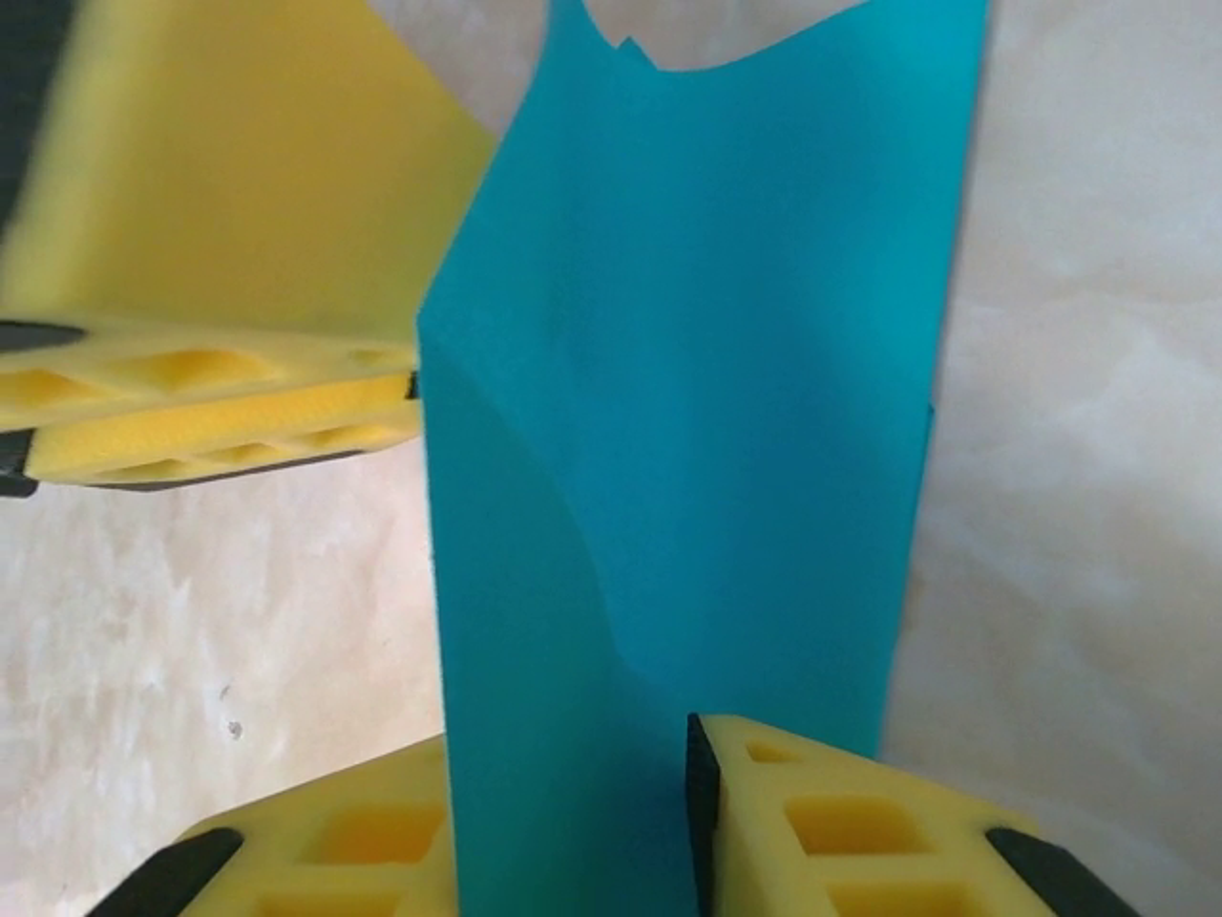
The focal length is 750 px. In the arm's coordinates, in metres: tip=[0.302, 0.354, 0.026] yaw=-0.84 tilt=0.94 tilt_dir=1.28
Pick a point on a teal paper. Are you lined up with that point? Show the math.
Teal paper: pixel (680, 319)
Spot straight below the gripper: (674, 745)
Gap right in the image ≈ 0.008 m
Gap up in the image ≈ 0.060 m
Image right, in the arm's axes = (cos(yaw), sin(yaw)) = (cos(-0.84), sin(-0.84)) = (0.667, -0.745)
Image up, in the arm's axes = (-sin(yaw), cos(yaw)) = (0.745, 0.667)
Move = gap right × image right + gap up × image up = 0.008 × (0.667, -0.745) + 0.060 × (0.745, 0.667) = (0.050, 0.034) m
Target = tip + move = (0.302, 0.354) + (0.050, 0.034) = (0.352, 0.388) m
Distance to move = √(0.050² + 0.034²) = 0.060 m
Lined up (within 0.02 m)? 0.060 ≥ 0.02, so no
